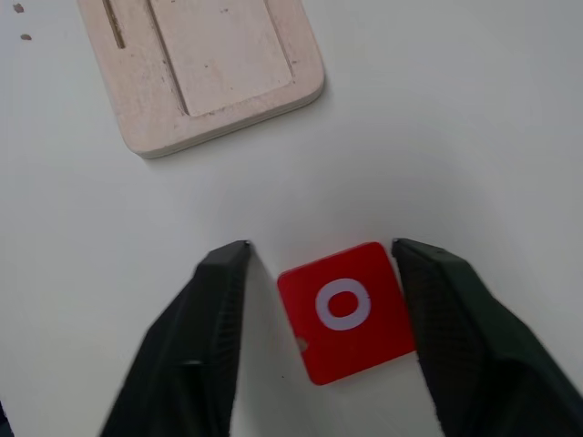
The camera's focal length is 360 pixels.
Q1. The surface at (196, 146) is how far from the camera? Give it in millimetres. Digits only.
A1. 117

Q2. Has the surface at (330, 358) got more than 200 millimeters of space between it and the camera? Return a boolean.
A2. False

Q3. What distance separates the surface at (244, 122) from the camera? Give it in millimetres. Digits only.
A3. 117

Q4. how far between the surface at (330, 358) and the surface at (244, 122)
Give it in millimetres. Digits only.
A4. 78

